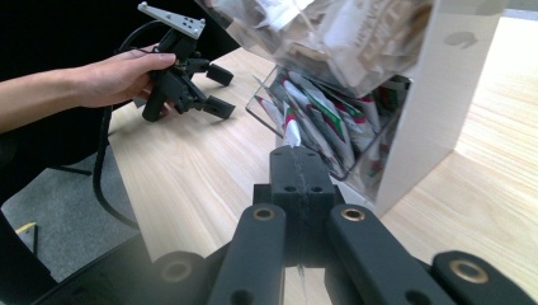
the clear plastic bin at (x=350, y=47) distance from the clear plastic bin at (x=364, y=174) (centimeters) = 11
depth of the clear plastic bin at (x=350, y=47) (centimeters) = 13
